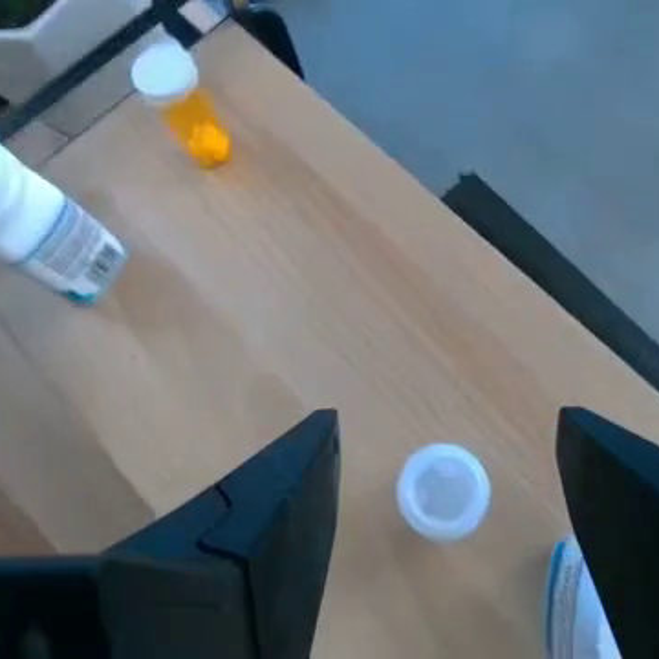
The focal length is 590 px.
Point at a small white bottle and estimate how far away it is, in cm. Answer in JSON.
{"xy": [443, 493], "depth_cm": 19.6}
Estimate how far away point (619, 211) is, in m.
1.360
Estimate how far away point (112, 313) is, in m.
0.278
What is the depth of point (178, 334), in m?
0.273
